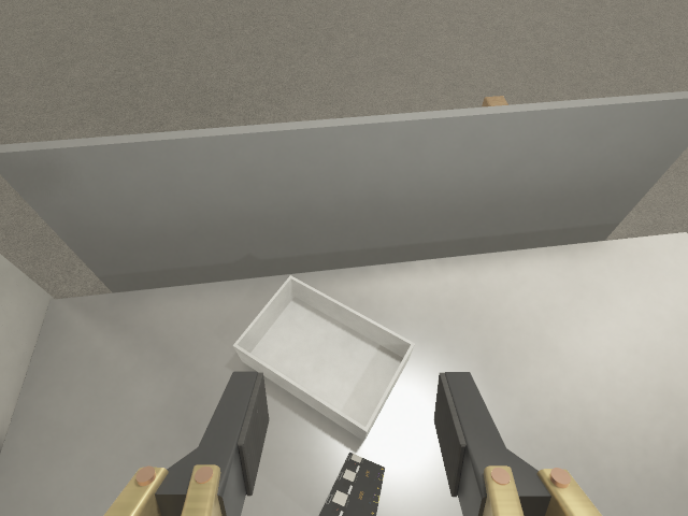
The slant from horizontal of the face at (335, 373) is 0°.
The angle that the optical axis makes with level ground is 55°.
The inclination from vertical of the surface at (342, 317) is 1°.
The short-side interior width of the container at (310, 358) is 139mm.
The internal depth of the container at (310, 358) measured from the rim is 63mm.
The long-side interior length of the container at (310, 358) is 225mm.
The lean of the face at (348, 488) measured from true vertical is 28°.
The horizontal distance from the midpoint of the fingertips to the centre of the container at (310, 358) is 200mm.
